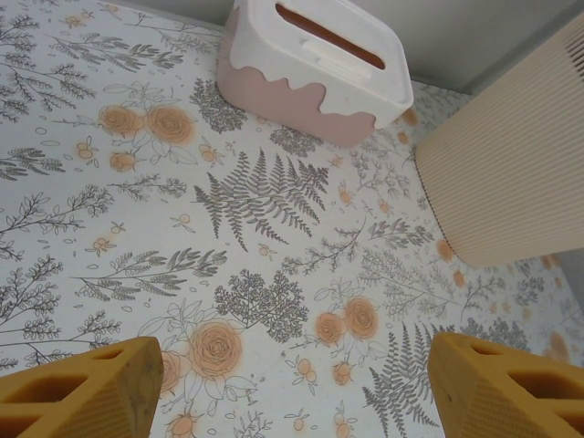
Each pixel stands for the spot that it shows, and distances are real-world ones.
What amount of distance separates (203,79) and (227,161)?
92mm

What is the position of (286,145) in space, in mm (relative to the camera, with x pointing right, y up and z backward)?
(-2, 78, -380)

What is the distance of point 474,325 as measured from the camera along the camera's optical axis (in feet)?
1.40

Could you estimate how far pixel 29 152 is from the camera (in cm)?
25.0

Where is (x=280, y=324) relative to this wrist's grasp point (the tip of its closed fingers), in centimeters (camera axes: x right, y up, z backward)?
(-0.8, -5.3, -20.7)

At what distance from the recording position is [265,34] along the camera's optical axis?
29.1 cm

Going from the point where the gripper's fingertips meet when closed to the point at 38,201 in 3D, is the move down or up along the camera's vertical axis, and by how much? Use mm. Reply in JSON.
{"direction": "up", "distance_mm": 47}

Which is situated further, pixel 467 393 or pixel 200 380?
pixel 200 380

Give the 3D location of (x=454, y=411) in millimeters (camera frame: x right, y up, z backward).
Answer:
(38, -44, -81)

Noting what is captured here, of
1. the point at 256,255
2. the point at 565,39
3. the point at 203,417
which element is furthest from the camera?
the point at 565,39

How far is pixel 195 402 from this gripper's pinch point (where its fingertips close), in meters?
0.19

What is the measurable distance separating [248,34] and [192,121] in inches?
3.63

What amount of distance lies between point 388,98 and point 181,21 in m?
0.23

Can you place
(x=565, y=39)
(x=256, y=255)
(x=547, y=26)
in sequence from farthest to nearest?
(x=547, y=26) → (x=565, y=39) → (x=256, y=255)

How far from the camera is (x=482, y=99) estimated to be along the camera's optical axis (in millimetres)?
406

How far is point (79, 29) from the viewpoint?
0.31 metres

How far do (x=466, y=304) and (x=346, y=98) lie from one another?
28.9cm

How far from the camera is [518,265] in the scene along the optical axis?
0.54 m

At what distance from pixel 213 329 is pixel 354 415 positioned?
0.14m

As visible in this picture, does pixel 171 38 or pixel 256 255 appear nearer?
pixel 256 255

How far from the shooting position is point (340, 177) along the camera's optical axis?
15.94 inches

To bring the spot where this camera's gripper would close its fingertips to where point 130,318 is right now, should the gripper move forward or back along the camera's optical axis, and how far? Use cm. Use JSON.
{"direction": "forward", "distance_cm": 15.1}

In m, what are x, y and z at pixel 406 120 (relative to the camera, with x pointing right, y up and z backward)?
(0.173, 0.143, -0.522)

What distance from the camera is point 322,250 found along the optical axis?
0.35m

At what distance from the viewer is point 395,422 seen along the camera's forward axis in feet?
1.05

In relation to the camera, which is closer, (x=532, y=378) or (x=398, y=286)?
(x=532, y=378)

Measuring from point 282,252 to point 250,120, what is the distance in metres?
0.14
